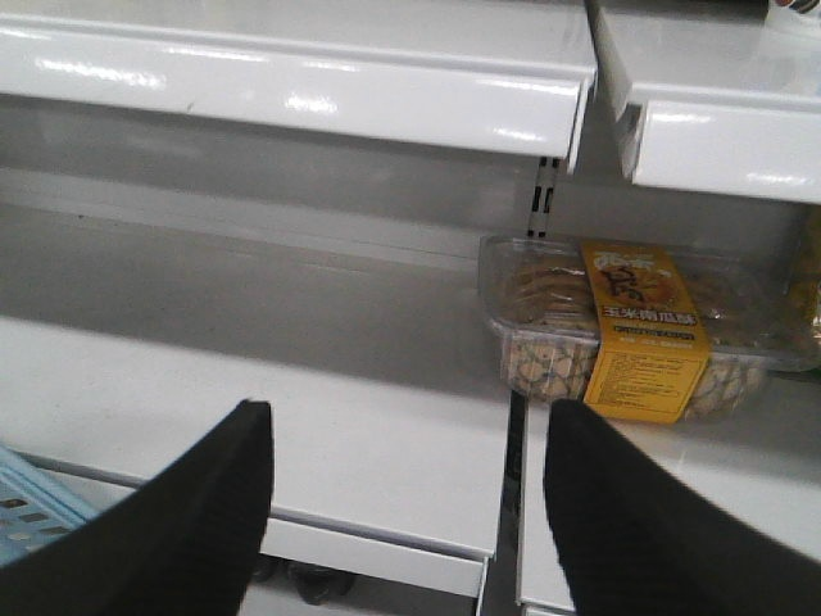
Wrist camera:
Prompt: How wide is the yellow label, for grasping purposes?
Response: 74 mm

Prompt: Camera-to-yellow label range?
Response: 449 mm

